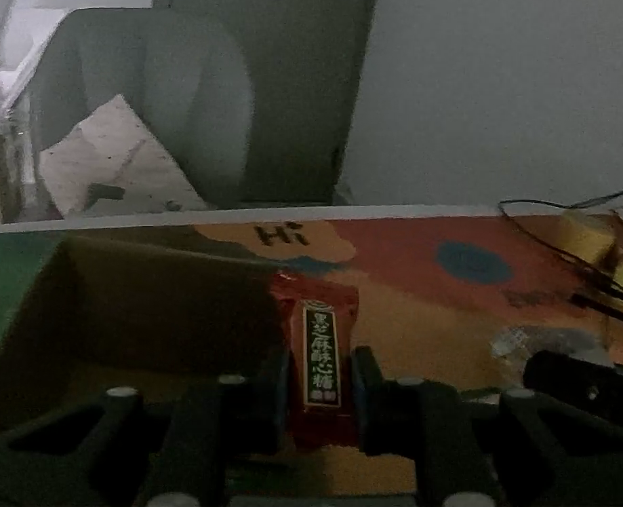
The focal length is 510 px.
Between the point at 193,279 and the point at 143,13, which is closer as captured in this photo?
the point at 193,279

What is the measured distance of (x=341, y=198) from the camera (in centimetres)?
223.1

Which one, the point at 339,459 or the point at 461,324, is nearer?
the point at 339,459

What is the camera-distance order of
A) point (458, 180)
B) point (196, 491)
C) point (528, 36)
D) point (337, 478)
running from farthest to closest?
1. point (458, 180)
2. point (528, 36)
3. point (337, 478)
4. point (196, 491)

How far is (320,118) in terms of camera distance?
207.9 centimetres

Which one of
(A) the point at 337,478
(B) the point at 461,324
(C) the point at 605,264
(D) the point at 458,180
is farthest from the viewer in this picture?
(D) the point at 458,180

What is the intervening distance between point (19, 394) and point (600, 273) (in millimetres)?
601

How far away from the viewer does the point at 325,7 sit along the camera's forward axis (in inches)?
71.58

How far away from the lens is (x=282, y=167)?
214.6cm

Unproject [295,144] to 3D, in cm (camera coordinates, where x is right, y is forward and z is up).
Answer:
(-6.7, 210.9, 46.1)

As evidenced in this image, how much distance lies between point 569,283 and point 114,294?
1.635 feet

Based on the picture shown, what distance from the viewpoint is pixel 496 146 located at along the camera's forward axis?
129.9 cm

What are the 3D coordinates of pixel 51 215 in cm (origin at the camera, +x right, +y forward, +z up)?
(-51.6, 90.7, 7.2)

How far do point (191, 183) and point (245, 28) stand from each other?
1.007 m

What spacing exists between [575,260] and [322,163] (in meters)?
1.692

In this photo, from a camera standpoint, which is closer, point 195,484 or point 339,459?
point 195,484

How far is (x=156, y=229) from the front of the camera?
501 mm

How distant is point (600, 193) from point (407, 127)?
846 mm

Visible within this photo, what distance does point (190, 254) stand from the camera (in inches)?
11.31

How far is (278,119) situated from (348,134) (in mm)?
318

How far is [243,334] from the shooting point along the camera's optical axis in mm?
312

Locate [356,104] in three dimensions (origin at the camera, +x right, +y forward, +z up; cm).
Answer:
(18.8, 207.5, 62.8)

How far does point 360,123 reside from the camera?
2.035 metres
